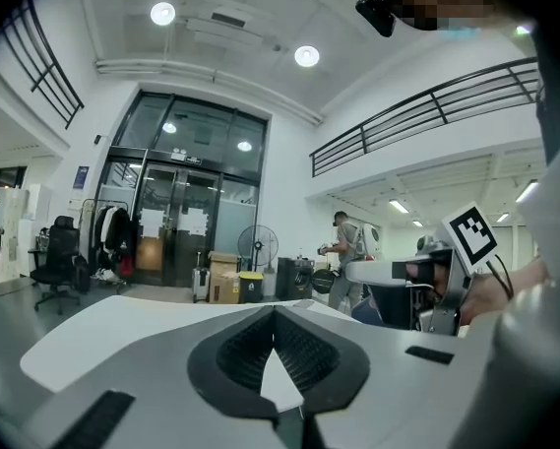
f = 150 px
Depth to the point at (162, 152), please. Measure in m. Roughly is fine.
The camera is 2.43 m from the point at (162, 152).
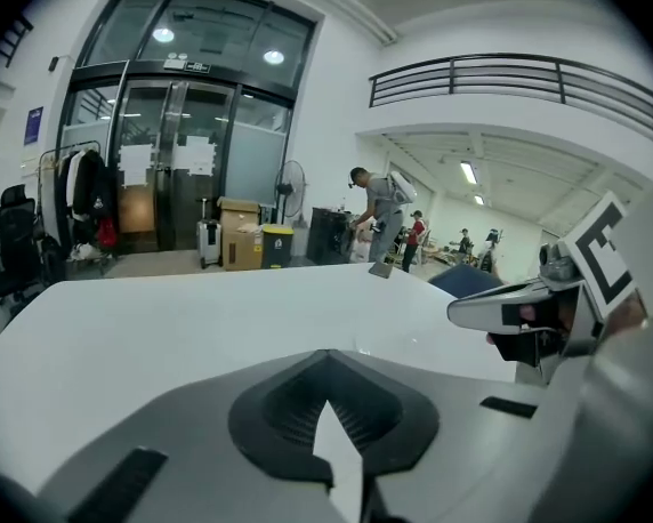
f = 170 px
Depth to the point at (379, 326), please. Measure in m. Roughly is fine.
The camera is 0.35 m from the point at (379, 326).
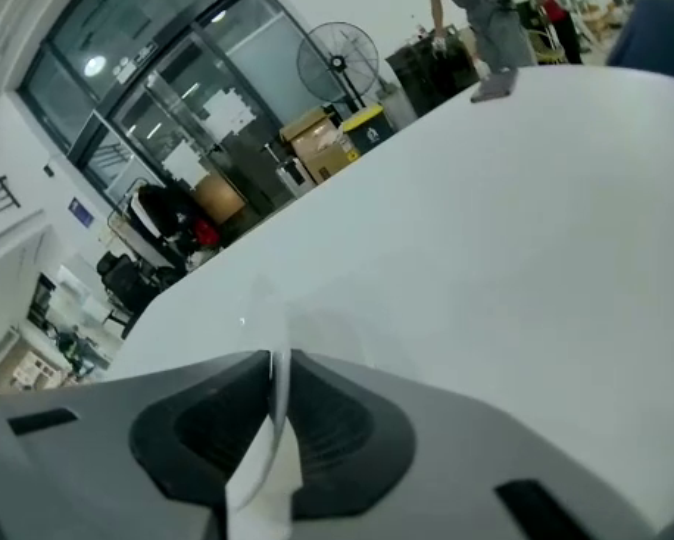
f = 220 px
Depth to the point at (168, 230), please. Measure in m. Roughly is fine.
The camera is 2.04 m from the point at (168, 230).
